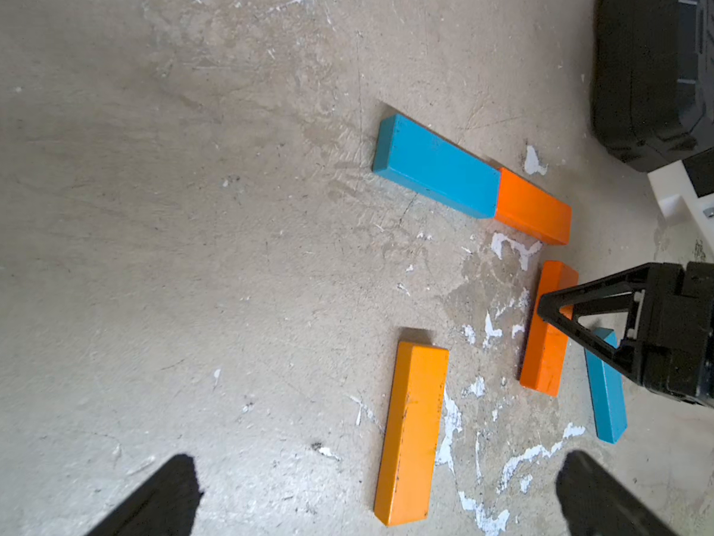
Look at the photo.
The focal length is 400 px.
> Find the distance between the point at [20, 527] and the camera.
Somewhere near 14.5cm.
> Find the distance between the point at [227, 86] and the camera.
Somewhere near 17.6cm.
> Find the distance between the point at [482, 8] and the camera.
Somewhere near 26.4cm.
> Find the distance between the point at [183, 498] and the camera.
Somewhere near 9.5cm.
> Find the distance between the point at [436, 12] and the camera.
Somewhere near 24.1cm.
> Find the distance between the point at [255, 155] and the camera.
Somewhere near 18.4cm.
